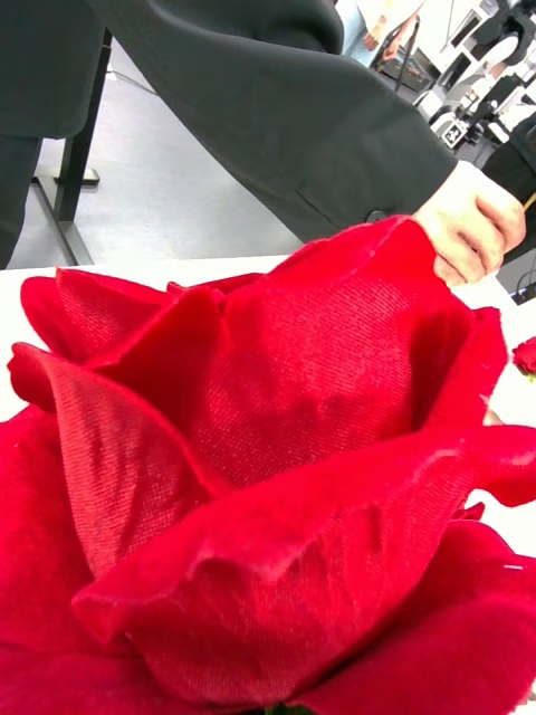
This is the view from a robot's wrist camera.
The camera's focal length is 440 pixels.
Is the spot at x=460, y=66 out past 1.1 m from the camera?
Yes.
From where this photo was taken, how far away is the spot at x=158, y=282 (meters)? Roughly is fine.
Roughly 0.51 m.
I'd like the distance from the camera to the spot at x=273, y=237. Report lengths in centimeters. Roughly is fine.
Roughly 203 cm.
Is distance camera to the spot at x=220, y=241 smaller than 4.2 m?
Yes.
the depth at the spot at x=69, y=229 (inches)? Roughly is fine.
Roughly 57 in.
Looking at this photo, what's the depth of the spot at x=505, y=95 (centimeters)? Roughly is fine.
Roughly 187 cm.
